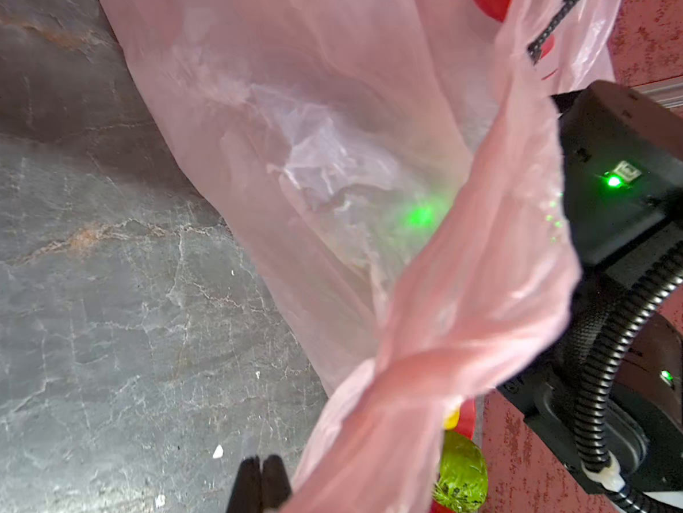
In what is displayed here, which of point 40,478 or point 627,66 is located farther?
point 627,66

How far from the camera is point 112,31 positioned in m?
0.204

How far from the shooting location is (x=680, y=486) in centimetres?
20.6

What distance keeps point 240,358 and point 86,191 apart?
0.156 m

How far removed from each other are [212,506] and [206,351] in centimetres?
10.5

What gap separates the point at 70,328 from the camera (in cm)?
18.5

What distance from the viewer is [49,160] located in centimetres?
17.7

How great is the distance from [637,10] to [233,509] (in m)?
0.724

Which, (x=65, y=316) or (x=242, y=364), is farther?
(x=242, y=364)

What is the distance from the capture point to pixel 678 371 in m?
0.225

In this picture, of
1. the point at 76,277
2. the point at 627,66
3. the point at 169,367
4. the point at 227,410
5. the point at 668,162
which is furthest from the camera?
the point at 627,66

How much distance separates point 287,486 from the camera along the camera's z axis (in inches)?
3.21

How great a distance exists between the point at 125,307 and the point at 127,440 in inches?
2.96

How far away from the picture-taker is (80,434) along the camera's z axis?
18.9cm

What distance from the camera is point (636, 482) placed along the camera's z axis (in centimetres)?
21.4

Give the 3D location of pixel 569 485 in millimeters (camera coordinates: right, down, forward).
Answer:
(366, 356, 740)

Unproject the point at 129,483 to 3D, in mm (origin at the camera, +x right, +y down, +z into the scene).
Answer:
(-128, 128, 213)

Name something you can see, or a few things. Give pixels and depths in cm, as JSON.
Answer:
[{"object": "green speckled ball", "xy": [461, 479], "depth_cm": 41.9}]
